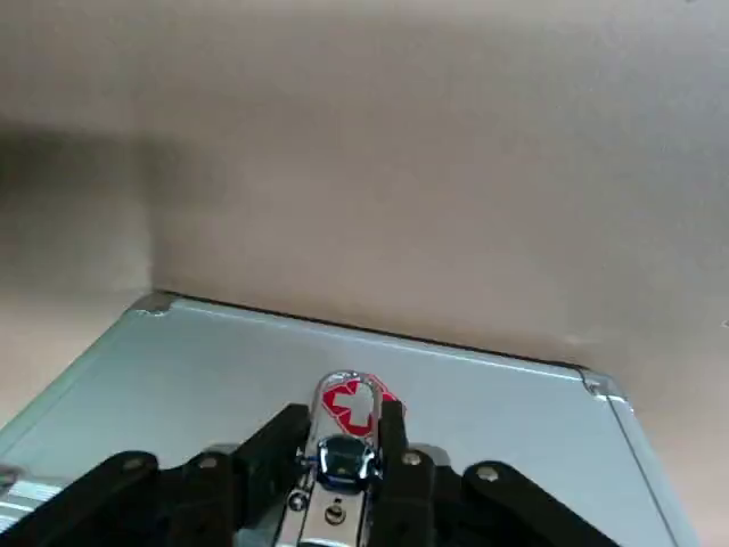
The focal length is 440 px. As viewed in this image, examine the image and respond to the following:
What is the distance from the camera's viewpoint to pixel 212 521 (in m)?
0.079

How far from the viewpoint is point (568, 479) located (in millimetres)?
160

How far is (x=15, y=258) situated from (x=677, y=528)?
323 millimetres

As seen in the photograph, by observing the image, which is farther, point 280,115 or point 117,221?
point 117,221

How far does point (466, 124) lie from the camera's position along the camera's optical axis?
0.172m

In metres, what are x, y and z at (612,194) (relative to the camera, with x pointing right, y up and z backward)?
(0.099, 0.035, -0.177)

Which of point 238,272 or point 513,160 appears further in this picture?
point 238,272

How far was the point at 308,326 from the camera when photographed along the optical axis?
0.219 meters

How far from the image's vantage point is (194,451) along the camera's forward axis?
0.498 ft

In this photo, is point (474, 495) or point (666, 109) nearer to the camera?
point (474, 495)

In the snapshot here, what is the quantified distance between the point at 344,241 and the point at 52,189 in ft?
0.476

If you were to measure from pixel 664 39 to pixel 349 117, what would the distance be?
0.113 m

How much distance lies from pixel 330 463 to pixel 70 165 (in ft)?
0.599

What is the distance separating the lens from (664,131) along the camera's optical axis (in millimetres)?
163

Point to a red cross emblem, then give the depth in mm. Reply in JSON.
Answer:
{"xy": [350, 405], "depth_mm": 172}

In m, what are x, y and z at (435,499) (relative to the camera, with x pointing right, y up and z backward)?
(0.015, -0.047, -0.094)

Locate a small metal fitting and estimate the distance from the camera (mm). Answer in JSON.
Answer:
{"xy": [343, 439], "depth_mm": 139}

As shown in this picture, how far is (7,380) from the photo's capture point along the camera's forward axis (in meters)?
0.289

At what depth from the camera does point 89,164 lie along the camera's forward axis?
0.203 metres
